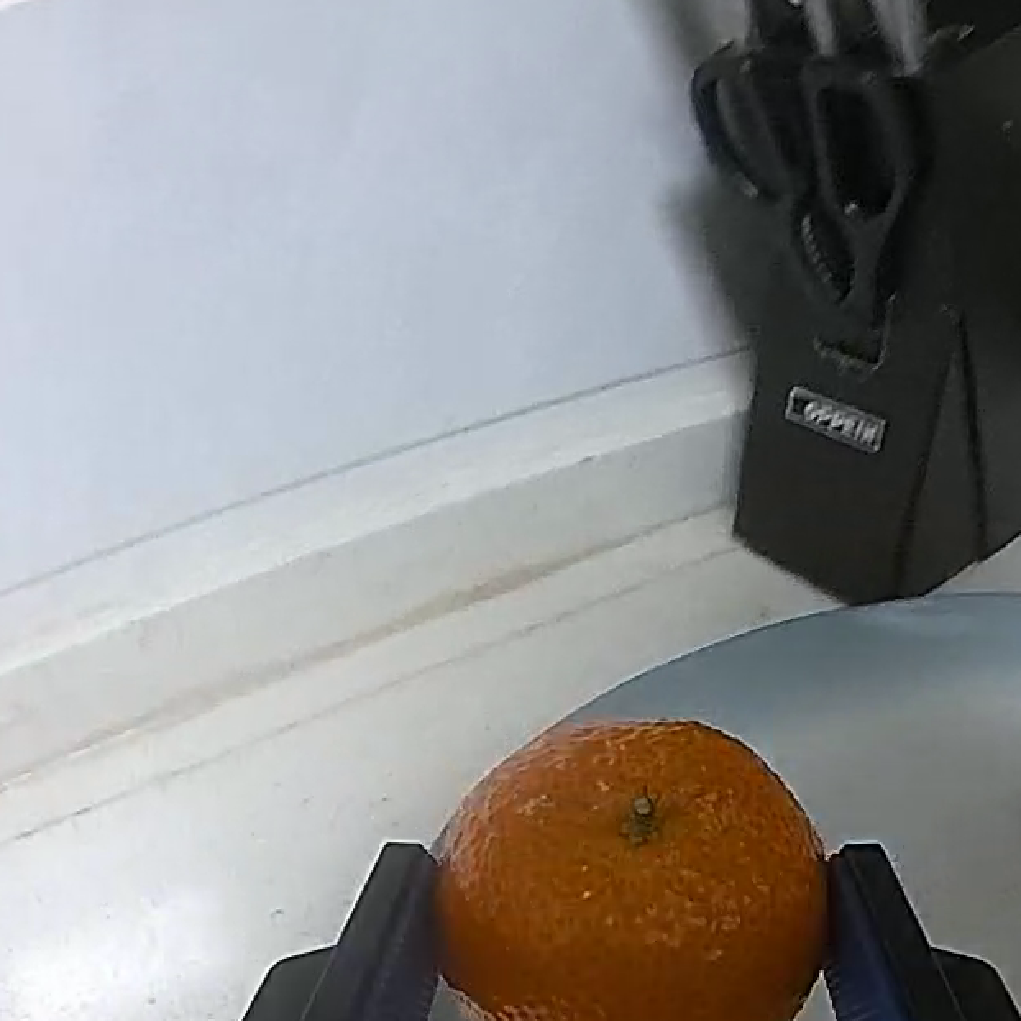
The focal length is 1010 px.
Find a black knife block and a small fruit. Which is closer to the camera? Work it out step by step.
Black knife block: pixel (892, 470), depth ≈ 34.1 cm
Small fruit: pixel (627, 877), depth ≈ 10.0 cm
Comparison: 10.0 < 34.1
Closer: small fruit
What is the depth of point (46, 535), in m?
0.293
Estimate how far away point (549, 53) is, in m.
0.303
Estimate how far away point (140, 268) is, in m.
0.270
